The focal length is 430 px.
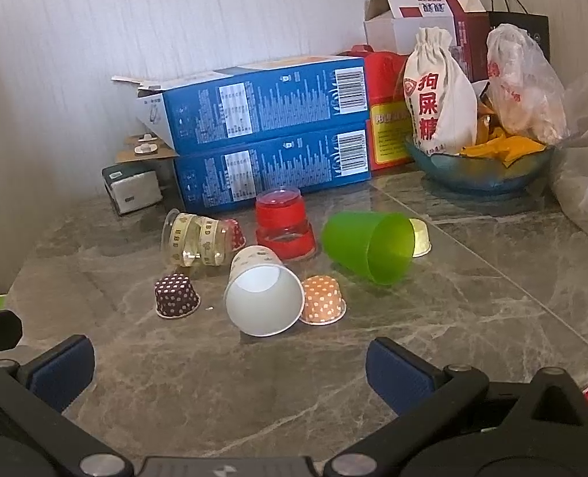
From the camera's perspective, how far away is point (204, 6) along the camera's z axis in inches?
29.76

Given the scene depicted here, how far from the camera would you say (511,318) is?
1.168 ft

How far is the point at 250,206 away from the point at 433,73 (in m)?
0.349

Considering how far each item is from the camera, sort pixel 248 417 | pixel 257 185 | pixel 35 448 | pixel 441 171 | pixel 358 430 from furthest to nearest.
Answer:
pixel 257 185 → pixel 441 171 → pixel 248 417 → pixel 358 430 → pixel 35 448

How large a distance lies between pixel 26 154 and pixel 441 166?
2.573 feet

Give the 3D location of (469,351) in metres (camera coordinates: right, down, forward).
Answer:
(0.150, 0.093, 0.331)

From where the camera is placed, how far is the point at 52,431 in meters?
0.059

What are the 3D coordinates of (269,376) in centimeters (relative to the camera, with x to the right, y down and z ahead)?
(-1.8, 11.4, 34.0)

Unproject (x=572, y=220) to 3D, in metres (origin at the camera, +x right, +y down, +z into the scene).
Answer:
(0.371, -0.024, 0.481)

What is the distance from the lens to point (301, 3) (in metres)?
0.810

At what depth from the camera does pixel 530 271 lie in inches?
16.21

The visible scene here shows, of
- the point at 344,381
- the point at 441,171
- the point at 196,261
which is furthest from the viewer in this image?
the point at 441,171

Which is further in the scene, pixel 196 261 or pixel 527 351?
pixel 196 261

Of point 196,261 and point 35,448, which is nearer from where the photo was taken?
point 35,448

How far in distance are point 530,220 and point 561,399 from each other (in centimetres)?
51.0

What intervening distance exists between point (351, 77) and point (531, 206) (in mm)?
332

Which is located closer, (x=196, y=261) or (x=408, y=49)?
(x=196, y=261)

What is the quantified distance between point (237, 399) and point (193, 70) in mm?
689

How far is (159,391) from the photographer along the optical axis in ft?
1.093

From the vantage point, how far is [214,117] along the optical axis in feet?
1.957

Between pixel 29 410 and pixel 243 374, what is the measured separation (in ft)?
0.962

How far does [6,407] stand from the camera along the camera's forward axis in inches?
2.43

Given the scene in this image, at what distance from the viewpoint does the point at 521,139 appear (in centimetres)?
52.0
